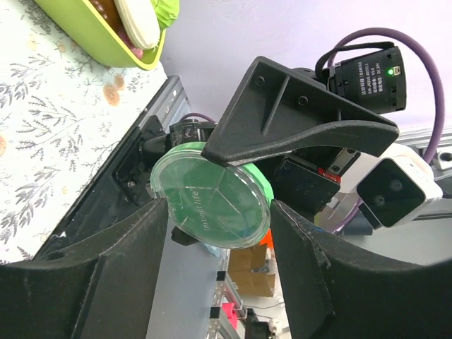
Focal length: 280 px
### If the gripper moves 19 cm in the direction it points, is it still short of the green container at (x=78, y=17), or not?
yes

